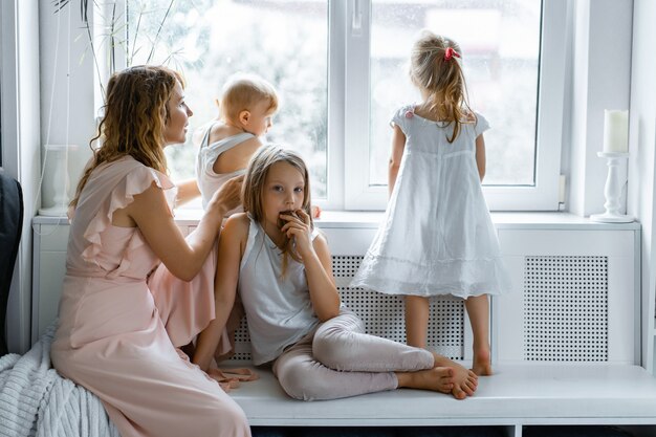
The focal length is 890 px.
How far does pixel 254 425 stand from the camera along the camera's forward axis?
2330mm

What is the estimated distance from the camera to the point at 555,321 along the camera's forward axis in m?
2.74

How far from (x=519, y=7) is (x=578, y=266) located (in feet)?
2.91

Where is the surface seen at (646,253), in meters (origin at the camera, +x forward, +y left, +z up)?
(2.68, -0.96, -0.10)

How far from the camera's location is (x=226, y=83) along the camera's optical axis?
270cm

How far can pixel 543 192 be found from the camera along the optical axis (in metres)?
3.04

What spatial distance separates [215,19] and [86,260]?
42.0 inches

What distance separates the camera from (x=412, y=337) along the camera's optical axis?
8.55ft

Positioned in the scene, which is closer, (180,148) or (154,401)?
(154,401)

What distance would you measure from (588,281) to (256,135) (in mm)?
1107

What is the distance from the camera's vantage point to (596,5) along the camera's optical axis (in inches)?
111

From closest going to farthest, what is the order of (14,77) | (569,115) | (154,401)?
1. (154,401)
2. (14,77)
3. (569,115)

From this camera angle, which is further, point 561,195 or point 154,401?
point 561,195

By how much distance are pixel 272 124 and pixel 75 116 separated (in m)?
0.65

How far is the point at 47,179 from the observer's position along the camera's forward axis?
2.74m

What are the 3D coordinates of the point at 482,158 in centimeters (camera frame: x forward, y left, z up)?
(263, -46, 18)

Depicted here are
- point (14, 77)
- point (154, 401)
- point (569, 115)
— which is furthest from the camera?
point (569, 115)

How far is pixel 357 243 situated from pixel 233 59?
0.78 metres

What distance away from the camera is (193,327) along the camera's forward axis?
7.98 feet

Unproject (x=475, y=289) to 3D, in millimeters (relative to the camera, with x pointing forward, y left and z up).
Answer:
(2551, -421, -204)

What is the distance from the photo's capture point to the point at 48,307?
2.68m

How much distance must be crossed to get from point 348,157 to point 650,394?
120cm

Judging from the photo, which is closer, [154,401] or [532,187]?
[154,401]
